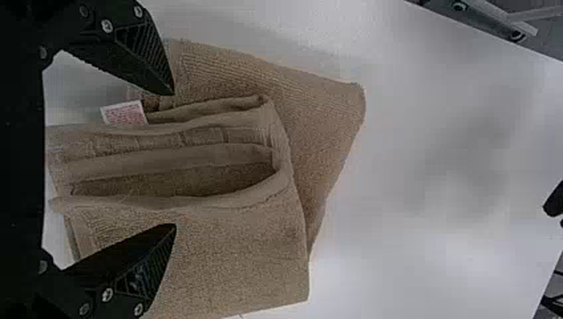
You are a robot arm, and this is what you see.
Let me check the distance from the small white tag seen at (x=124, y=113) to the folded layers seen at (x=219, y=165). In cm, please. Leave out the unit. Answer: 7.4
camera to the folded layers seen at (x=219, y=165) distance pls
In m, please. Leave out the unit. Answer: 0.221
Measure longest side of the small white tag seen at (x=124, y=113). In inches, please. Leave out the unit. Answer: 1.1
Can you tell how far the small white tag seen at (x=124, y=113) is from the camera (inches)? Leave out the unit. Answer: 7.7
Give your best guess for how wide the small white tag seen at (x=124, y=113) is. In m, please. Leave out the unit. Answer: 0.014
